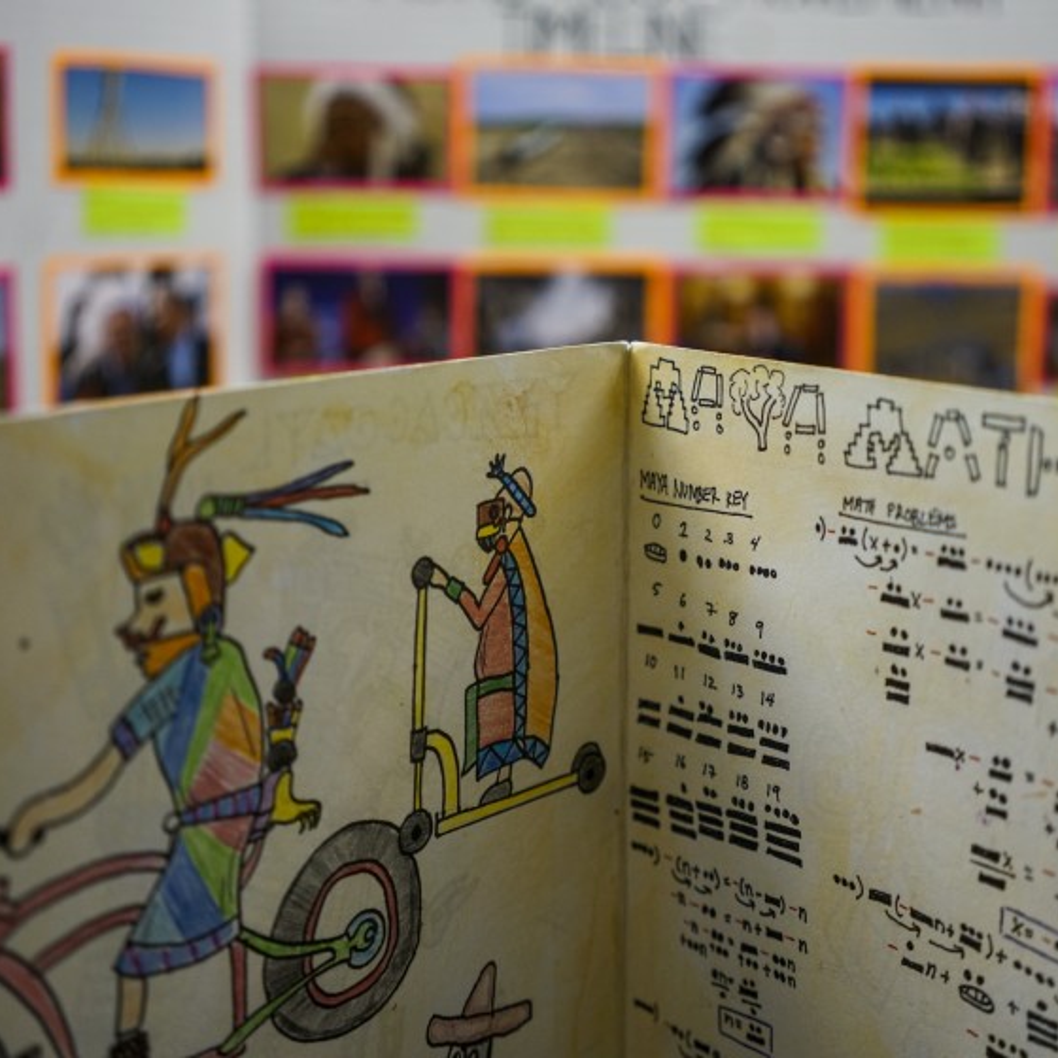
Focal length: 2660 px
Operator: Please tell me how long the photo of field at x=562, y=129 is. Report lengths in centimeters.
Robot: Lengthwise, the photo of field at x=562, y=129 comes in at around 13.6 centimeters.
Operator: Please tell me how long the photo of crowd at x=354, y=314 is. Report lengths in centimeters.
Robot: Lengthwise, the photo of crowd at x=354, y=314 comes in at around 14.3 centimeters.
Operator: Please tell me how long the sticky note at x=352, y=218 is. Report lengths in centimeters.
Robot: Lengthwise, the sticky note at x=352, y=218 comes in at around 10.2 centimeters.
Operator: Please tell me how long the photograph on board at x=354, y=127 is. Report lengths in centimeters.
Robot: Lengthwise, the photograph on board at x=354, y=127 comes in at around 14.6 centimeters.
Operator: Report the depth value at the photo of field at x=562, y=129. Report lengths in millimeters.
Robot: Relative to the camera, the photo of field at x=562, y=129 sits at a depth of 2083 millimeters.
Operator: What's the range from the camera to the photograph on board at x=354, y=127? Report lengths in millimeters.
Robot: From the viewpoint of this photo, the photograph on board at x=354, y=127 is 2077 millimeters away.
